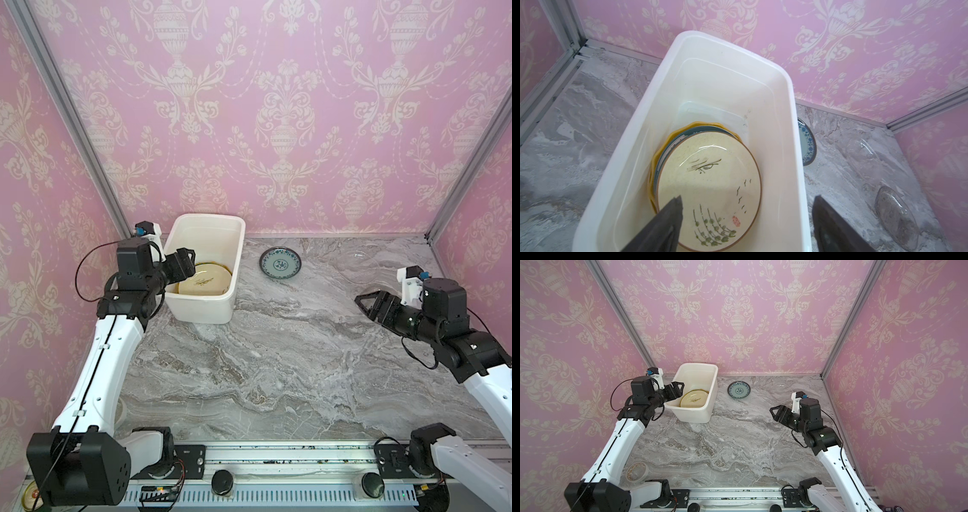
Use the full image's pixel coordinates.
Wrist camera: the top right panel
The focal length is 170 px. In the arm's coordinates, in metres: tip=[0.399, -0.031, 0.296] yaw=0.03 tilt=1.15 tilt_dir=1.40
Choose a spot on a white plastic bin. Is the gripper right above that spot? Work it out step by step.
White plastic bin: at (794, 143)
Going straight down, the gripper lands at: (687, 229)
Offset right in the picture ≈ 0.125 m
Offset up in the picture ≈ 0.101 m
Picture right, in the arm's axes = (cos(yaw), sin(yaw)) = (cos(0.03), sin(0.03)) = (1.000, 0.030)
Picture up, in the arm's axes = (-sin(yaw), cos(yaw)) = (-0.030, 1.000)
Move = offset right × picture right + offset up × picture up = 0.125 × (1.000, 0.030) + 0.101 × (-0.030, 1.000) = (0.122, 0.105) m
New position = tip + move = (0.399, -0.031) + (0.122, 0.105) = (0.521, 0.074) m
Length of the move = √(0.122² + 0.105²) = 0.161 m
Lined up (within 0.02 m)? 0.161 ≥ 0.02, so no
